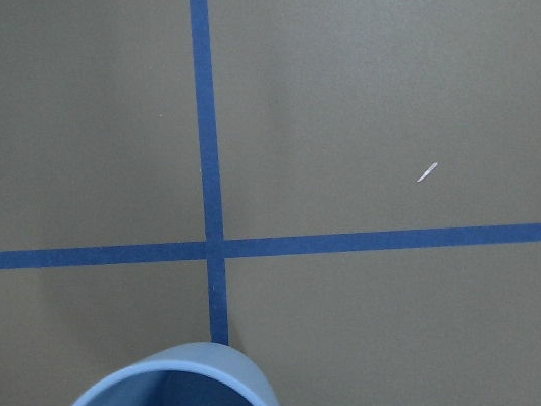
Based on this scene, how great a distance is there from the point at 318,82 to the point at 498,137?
0.342 feet

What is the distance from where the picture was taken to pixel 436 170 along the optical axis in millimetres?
265

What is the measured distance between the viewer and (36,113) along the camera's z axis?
0.26 meters

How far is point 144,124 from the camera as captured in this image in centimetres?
26.3

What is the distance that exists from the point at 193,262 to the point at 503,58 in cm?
20.6

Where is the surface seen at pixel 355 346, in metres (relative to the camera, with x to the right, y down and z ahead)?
(0.046, 0.078, 0.257)

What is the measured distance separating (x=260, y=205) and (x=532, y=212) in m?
0.15

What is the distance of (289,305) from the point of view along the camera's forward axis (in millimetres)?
257

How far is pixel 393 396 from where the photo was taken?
255 mm

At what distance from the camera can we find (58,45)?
0.872ft

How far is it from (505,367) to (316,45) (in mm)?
205

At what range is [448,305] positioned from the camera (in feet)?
0.85

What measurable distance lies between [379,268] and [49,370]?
0.19m

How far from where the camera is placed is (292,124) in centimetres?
26.5

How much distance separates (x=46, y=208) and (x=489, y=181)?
0.24 meters

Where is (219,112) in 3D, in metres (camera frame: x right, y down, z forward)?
(-0.028, -0.050, 0.265)

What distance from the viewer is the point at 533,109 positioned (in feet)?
0.88

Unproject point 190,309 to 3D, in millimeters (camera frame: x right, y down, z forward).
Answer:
(-44, 58, 256)
